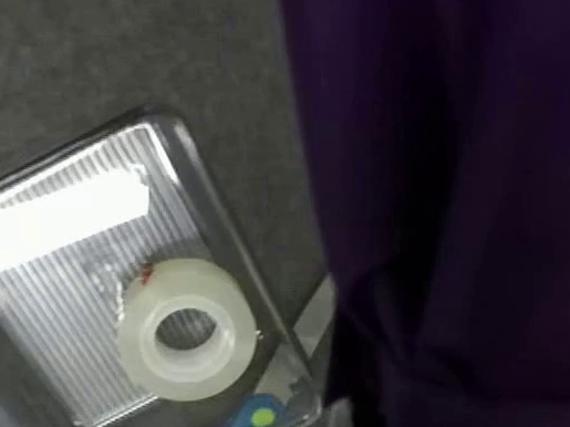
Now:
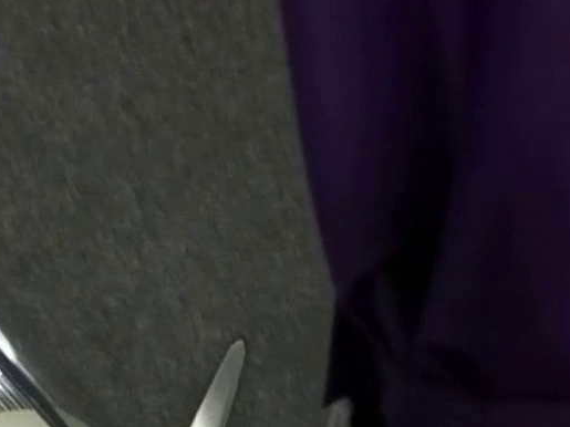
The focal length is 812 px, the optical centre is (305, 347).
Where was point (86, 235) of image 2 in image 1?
[268, 124]
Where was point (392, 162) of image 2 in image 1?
moved
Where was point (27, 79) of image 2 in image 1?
out of view
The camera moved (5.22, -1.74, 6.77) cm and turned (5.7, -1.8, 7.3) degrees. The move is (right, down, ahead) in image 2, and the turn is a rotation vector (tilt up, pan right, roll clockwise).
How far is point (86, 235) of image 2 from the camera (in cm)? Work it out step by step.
Match in image 1: (268, 124)
Lens distortion: small
Corrected for the turn = (268, 124) rotated by (-5.7, 1.8, -7.3) degrees = (272, 214)
Shift in x = 272 - 86 = 186 px
Pixels from centre = 272 - 305 = -33 px
Depth = (focal length × move right - pixels from centre × move ahead) / shift = (812 × 5.22 - (-33) × 6.77) / 186 = (4238.64 - (-223.41)) / 186 = 4462.05 / 186 = 24.0 cm
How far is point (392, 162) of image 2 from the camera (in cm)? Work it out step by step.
Match in image 1: it moved, so can't triangulate
Depth ≈ 13.3 cm
